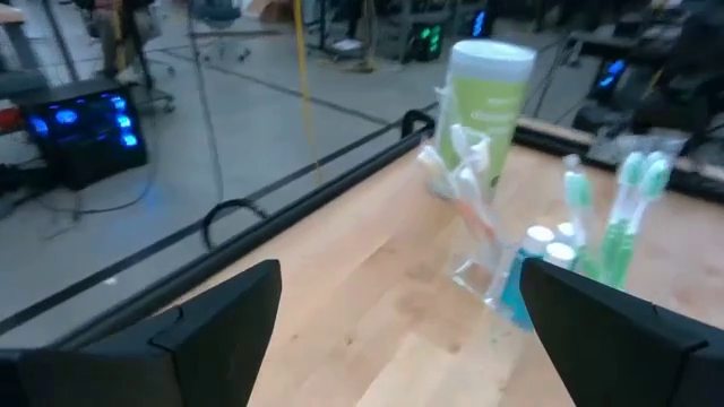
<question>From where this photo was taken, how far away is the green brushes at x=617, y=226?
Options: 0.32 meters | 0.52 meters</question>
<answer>0.32 meters</answer>
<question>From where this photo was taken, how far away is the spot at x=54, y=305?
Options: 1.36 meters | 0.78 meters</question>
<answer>1.36 meters</answer>
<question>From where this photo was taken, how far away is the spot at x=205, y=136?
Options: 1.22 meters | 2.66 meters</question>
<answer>2.66 meters</answer>
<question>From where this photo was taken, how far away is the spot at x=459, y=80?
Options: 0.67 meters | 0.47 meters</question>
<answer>0.47 meters</answer>
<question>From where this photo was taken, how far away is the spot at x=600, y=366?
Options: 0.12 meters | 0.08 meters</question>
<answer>0.08 meters</answer>
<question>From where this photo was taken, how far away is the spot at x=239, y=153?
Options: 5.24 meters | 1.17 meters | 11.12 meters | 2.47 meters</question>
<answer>2.47 meters</answer>
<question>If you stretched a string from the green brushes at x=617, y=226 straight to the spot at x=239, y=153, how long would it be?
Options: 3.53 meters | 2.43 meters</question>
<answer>2.43 meters</answer>
